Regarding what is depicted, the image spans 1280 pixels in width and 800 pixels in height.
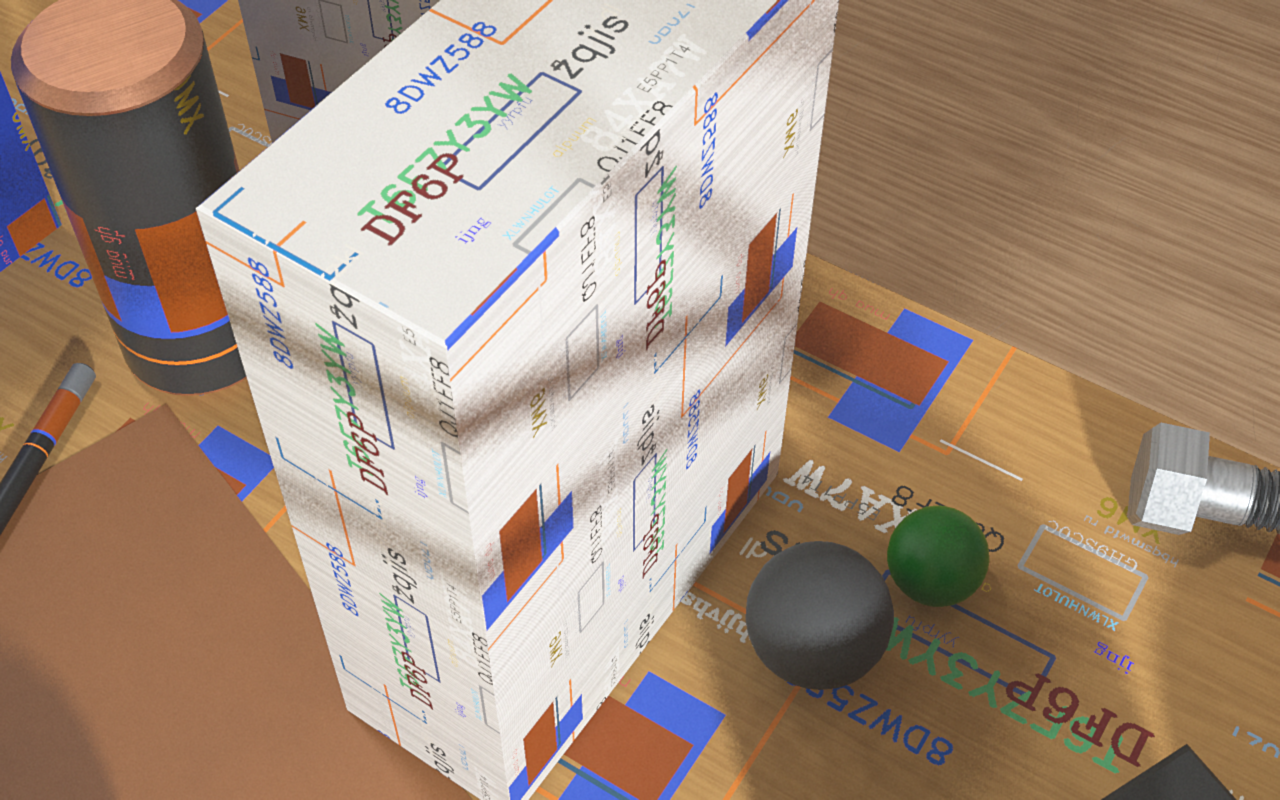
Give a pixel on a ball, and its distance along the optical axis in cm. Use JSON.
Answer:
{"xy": [819, 615], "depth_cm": 45.0}

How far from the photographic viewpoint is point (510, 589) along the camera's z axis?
0.37 meters

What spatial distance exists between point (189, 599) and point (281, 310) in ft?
0.69

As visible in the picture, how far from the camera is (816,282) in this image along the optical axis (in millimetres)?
578

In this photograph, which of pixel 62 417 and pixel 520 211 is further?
pixel 62 417

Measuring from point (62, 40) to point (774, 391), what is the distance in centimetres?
22.4

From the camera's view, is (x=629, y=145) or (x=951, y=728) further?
(x=951, y=728)

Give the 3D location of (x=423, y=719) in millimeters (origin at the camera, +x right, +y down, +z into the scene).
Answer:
(-59, 86, 439)

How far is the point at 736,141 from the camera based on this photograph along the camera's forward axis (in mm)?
360

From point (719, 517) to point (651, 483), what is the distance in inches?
2.94

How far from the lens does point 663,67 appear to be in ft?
1.09

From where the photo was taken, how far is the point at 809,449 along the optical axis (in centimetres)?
53.4

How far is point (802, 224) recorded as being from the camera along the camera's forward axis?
1.403 ft

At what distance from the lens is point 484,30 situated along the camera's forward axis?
1.110 feet

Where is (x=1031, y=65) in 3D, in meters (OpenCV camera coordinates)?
(0.417, -0.356, 1.729)

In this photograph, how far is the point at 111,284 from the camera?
501 mm

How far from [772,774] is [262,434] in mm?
202
